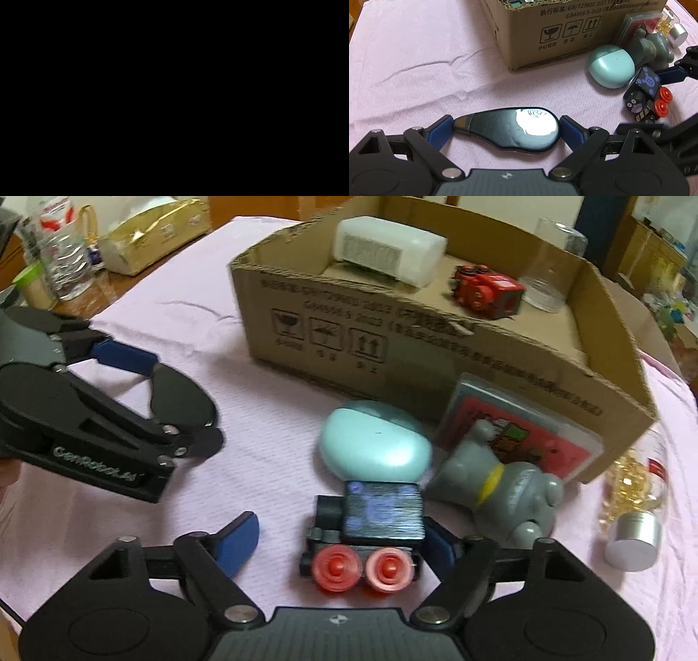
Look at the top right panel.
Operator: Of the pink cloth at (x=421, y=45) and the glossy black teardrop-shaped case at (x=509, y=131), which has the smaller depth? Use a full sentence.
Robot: Between the glossy black teardrop-shaped case at (x=509, y=131) and the pink cloth at (x=421, y=45), the nearer to the camera turns out to be the glossy black teardrop-shaped case.
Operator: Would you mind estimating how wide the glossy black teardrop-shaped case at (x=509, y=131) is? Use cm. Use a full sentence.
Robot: The span of the glossy black teardrop-shaped case at (x=509, y=131) from edge to edge is 3.3 centimeters.
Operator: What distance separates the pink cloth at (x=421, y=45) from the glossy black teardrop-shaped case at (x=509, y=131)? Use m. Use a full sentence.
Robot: The Euclidean distance from the pink cloth at (x=421, y=45) to the glossy black teardrop-shaped case at (x=509, y=131) measures 0.147 meters.
